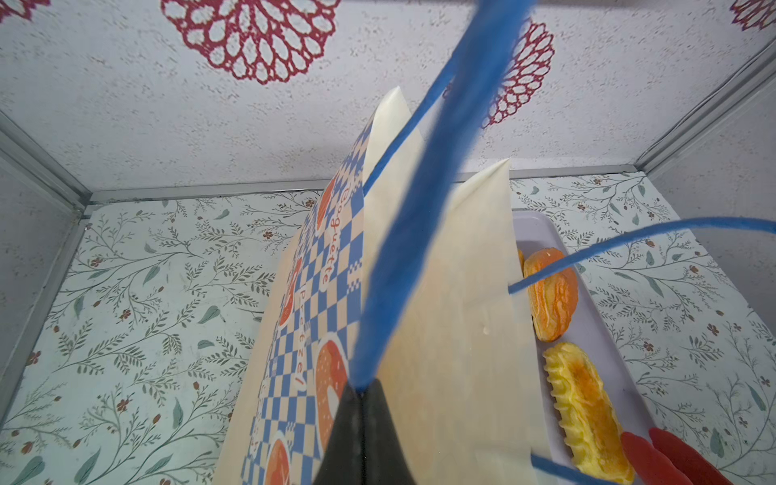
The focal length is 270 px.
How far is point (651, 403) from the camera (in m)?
0.378
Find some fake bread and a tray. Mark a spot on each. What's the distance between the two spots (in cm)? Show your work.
Fake bread: at (588, 418), depth ~ 32.2 cm
Tray: at (537, 235), depth ~ 50.2 cm
Gap across the image ~ 21.4 cm
Depth gap = 50.2 - 32.2 = 18.0 cm
Distance = sqrt(gap across the image**2 + depth gap**2) = sqrt(21.4**2 + 18.0**2) = 28.0 cm
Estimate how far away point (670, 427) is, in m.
0.366
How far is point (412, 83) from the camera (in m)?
0.432
